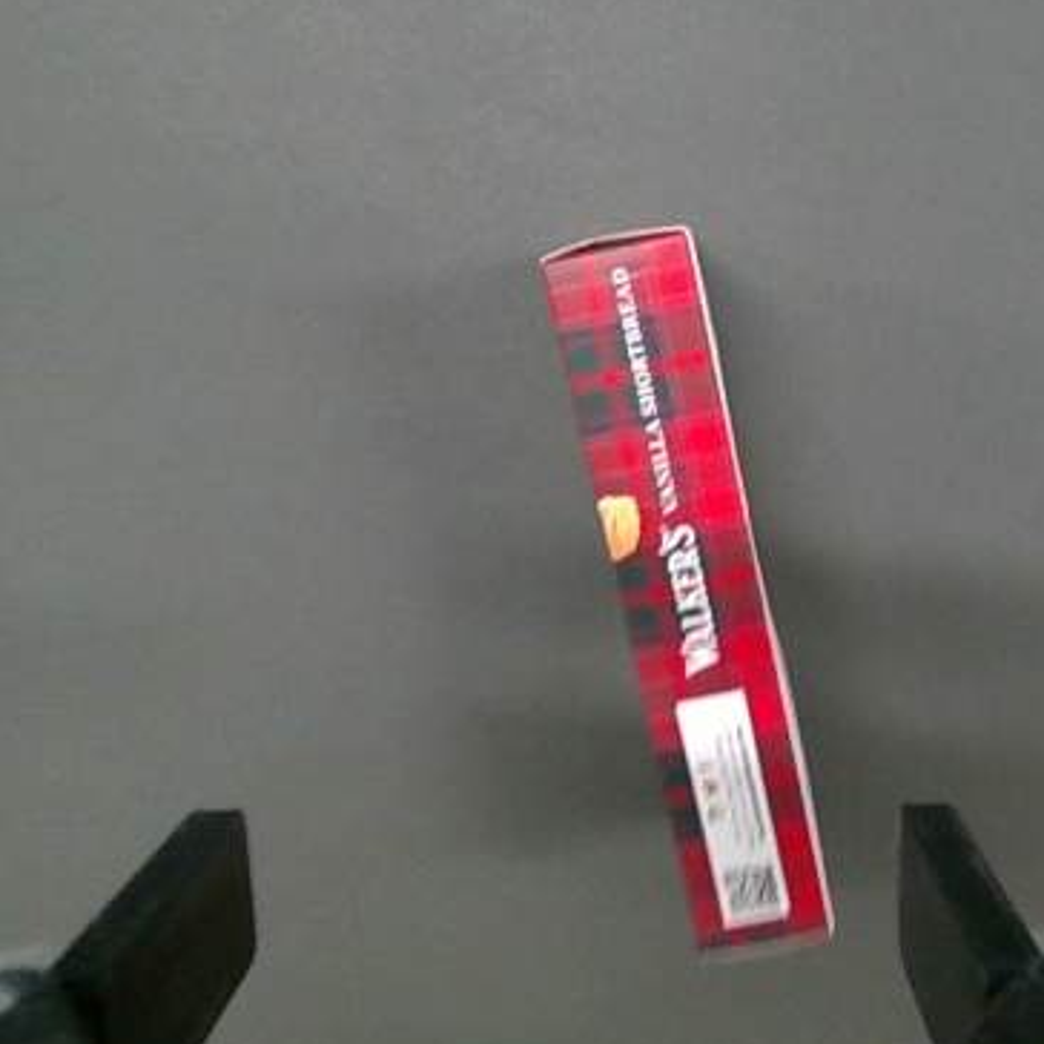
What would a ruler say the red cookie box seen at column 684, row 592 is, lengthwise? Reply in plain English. The maximum extent of the red cookie box seen at column 684, row 592 is roughly 212 millimetres.
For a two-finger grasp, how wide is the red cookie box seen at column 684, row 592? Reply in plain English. The real-world width of the red cookie box seen at column 684, row 592 is close to 39 millimetres.
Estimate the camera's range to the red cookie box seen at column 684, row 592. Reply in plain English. The red cookie box seen at column 684, row 592 appears at a camera distance of 312 millimetres.
